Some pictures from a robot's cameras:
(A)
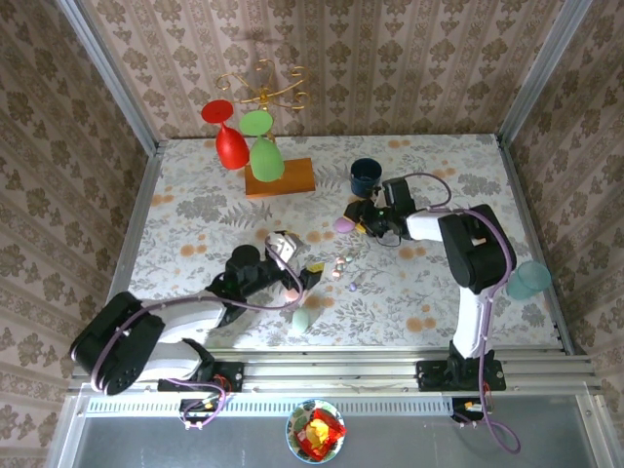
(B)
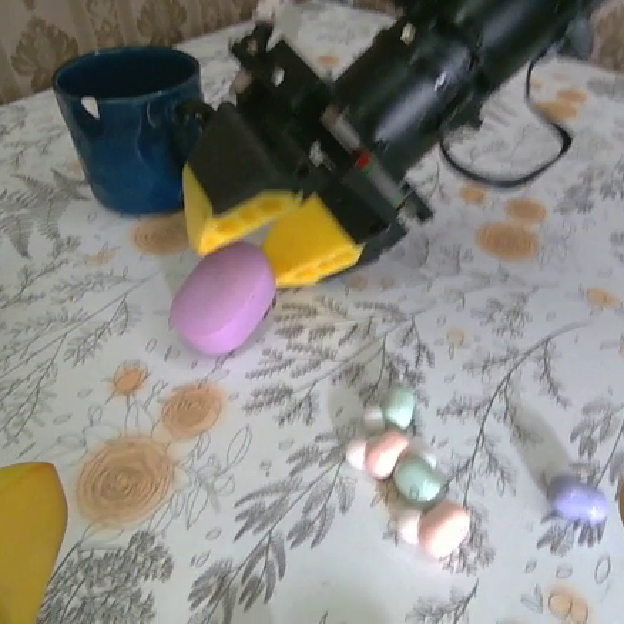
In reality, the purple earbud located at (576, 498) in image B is 16 millimetres wide.
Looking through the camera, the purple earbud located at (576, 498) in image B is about 217 millimetres away.
